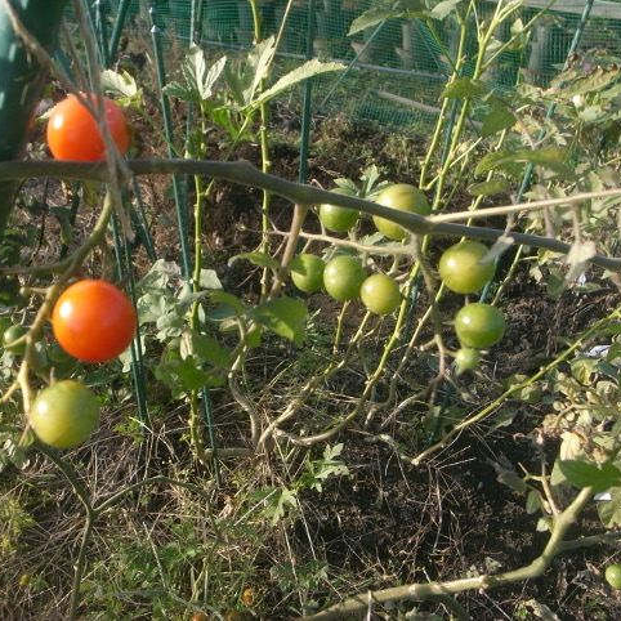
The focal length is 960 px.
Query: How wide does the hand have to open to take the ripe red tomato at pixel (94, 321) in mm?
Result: 28 mm.
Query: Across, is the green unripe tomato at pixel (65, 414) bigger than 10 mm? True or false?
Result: True.
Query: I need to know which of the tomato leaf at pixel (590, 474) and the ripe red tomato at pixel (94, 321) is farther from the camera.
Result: The tomato leaf.
